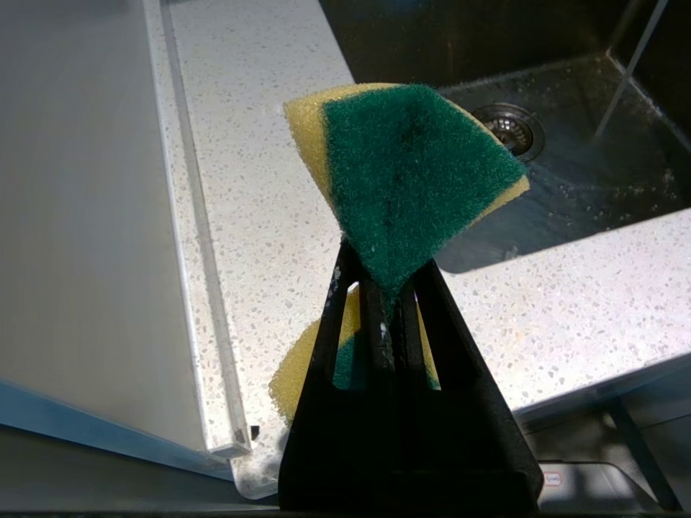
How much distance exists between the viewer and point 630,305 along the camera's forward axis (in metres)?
0.310

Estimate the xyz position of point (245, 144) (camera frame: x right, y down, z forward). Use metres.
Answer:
(-0.085, -0.097, 0.397)

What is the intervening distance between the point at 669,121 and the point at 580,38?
0.583 ft

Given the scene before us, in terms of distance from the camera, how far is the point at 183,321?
280 mm

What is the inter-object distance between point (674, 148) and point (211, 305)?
0.679 meters

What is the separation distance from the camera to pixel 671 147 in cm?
65.7

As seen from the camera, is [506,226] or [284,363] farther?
[506,226]

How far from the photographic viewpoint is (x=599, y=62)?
2.418 feet

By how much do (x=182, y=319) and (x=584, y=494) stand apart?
80.3cm

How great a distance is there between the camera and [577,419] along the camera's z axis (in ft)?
3.546

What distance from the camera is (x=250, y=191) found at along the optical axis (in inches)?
14.68

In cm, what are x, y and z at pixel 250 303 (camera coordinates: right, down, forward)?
(-6.6, 3.1, 32.4)

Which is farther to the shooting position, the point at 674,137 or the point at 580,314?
the point at 674,137

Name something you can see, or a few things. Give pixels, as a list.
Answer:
- folded green-and-yellow scouring sponge (409, 173)

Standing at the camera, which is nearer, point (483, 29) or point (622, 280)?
point (622, 280)

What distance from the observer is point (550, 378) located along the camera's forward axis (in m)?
0.286

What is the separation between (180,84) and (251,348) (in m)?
0.261

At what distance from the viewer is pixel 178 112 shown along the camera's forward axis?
1.232ft
